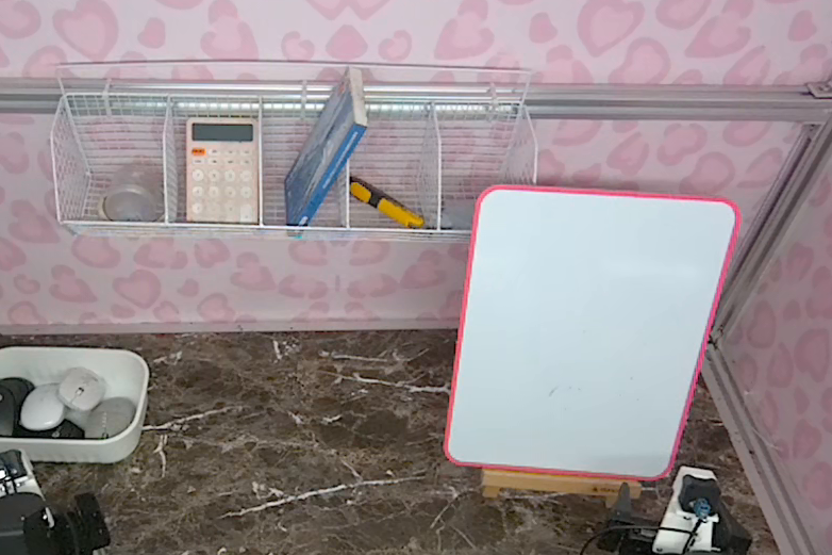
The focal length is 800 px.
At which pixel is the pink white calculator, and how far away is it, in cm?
(222, 178), 96.8 cm
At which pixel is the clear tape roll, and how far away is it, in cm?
(125, 203), 99.2 cm
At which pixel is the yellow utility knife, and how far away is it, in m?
(390, 208), 0.995 m
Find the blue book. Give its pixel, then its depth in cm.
(317, 174), 92.1 cm
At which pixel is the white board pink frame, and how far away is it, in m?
(581, 330), 0.929 m
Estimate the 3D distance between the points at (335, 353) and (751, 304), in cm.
63.1
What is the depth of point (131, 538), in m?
1.004
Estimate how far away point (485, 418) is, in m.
0.964
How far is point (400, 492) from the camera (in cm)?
104.4
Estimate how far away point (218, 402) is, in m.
1.142
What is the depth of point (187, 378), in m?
1.176
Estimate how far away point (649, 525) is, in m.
0.822
